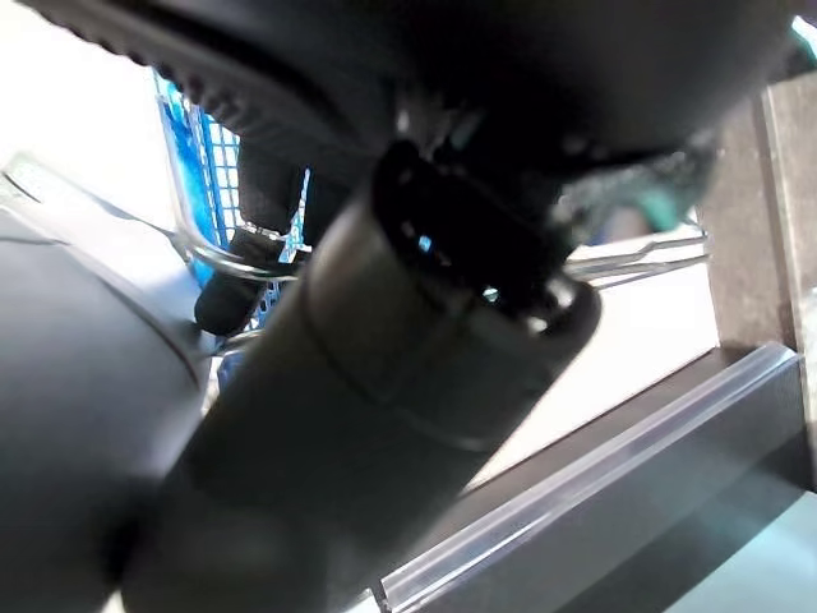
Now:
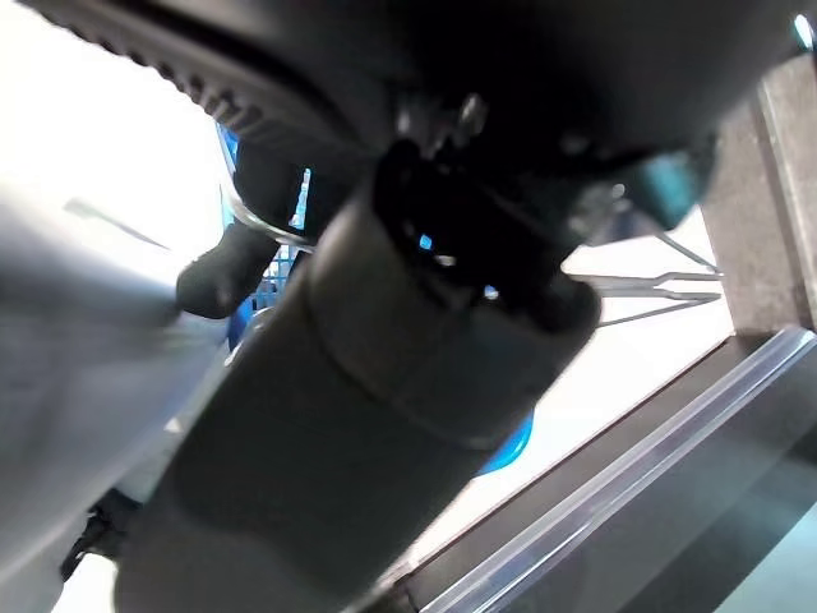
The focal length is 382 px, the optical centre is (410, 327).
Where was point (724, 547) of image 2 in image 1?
[683, 548]
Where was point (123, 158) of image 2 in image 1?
[125, 119]
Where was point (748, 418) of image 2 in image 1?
[719, 426]
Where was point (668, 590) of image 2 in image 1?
[623, 584]
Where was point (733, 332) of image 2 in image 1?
[718, 343]
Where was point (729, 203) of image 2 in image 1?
[725, 215]
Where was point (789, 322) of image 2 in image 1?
[772, 338]
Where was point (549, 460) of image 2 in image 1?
[522, 450]
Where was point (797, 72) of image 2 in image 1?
[805, 88]
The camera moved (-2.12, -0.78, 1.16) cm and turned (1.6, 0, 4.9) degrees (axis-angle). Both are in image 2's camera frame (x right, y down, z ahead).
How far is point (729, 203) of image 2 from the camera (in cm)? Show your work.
Same point in image 1: (725, 215)
Lens distortion: small
Corrected for the turn = (725, 215) rotated by (-1.6, 0, -4.9) degrees = (712, 200)
Parallax in x = 712 - 729 = -17 px
Pixels from centre = 712 - 410 = 302 px
Depth = (focal length * move right - pixels from centre * move ahead) / parallax = (382 * (-2.12) - 302 * 1.16) / (-17) = (-809.84 - 350.32) / (-17) = -1160.16 / (-17) = 68.2 cm
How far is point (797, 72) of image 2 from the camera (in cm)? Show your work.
Same point in image 1: (805, 88)
Lens distortion: too large to triangulate
Depth by eye: about 57.6 cm
